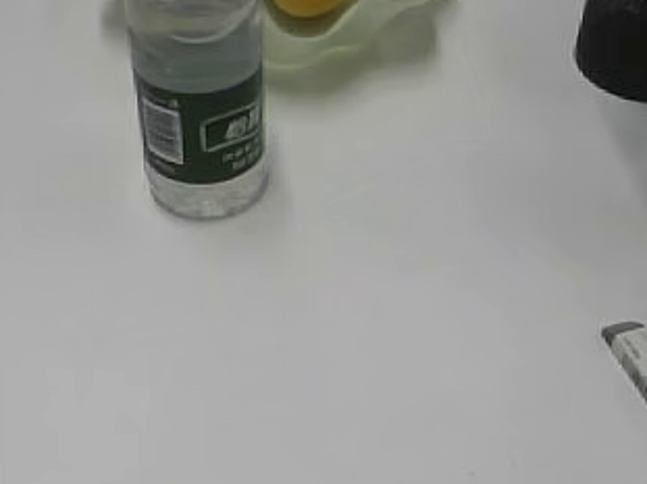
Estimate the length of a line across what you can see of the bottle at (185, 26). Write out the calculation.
True size ≈ 5.4 cm
Opposite edges: (130, 29), (261, 23)
Apparent size = sqrt((261 - 130)^2 + (29 - 23)^2) = 131 px
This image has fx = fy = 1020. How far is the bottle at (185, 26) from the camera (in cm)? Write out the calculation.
Distance = focal length * true size / apparent size = 1020 * 5.4 / 131 = 42.0 cm
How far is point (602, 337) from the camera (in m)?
0.447
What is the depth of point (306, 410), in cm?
41.6
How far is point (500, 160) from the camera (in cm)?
52.4
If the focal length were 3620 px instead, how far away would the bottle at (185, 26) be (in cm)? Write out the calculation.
Distance = focal length * true size / apparent size = 3620 * 5.4 / 131 = 149.2 cm
